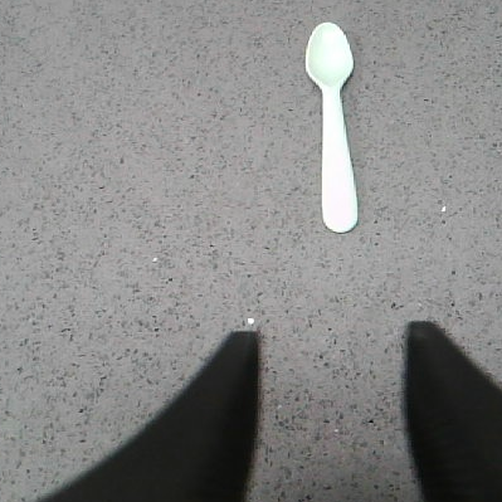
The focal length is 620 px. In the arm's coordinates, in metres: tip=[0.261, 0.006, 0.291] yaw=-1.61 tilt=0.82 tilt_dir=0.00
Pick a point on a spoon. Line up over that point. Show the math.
Spoon: pixel (327, 61)
Where the gripper would land: (335, 451)
Offset right in the picture ≈ -0.005 m
Offset up in the picture ≈ 0.248 m
Picture right, in the arm's axes = (cos(yaw), sin(yaw)) = (cos(-1.61), sin(-1.61)) = (-0.039, -0.999)
Picture up, in the arm's axes = (-sin(yaw), cos(yaw)) = (0.999, -0.039)
Move = offset right · picture right + offset up · picture up = -0.005 · (-0.039, -0.999) + 0.248 · (0.999, -0.039) = (0.248, -0.005) m
New position = tip + move = (0.261, 0.006) + (0.248, -0.005) = (0.509, 0.001) m
Length of the move = √(0.248² + (-0.005)²) = 0.248 m
Already lined up (within 0.02 m)? 0.248 ≥ 0.02, so no
